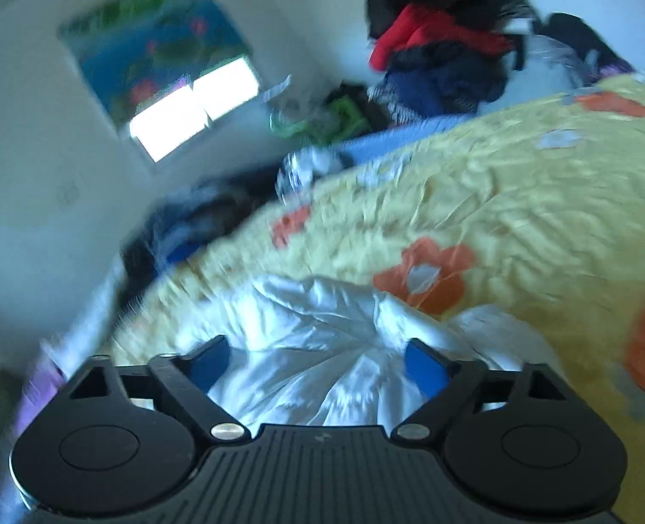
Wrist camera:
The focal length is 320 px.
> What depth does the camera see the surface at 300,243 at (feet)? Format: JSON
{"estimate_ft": 1.5}
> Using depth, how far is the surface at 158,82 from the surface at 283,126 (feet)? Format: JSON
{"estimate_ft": 3.3}
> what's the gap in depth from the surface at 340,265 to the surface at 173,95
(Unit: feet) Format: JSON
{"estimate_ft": 5.0}
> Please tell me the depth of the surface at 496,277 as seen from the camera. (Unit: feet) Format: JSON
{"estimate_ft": 0.7}
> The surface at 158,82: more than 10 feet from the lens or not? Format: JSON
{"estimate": false}
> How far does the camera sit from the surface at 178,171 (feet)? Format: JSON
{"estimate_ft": 6.5}
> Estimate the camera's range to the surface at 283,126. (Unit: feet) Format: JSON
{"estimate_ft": 6.7}
